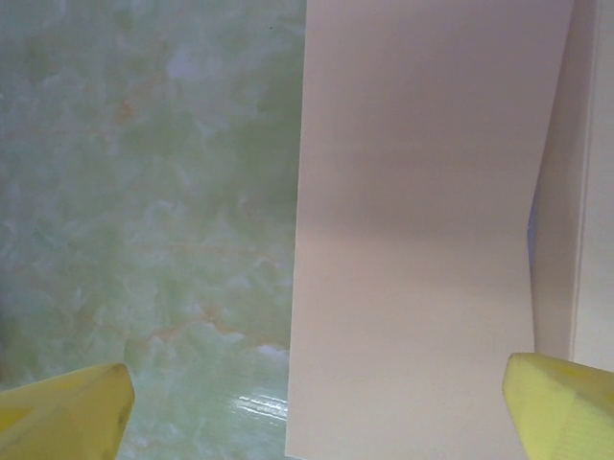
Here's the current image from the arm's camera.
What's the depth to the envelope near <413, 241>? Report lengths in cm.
The envelope near <413, 241> is at a depth of 15.5 cm.
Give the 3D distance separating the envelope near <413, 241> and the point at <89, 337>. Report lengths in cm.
The Euclidean distance from the envelope near <413, 241> to the point at <89, 337> measures 18.8 cm.
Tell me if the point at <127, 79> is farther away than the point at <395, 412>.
yep
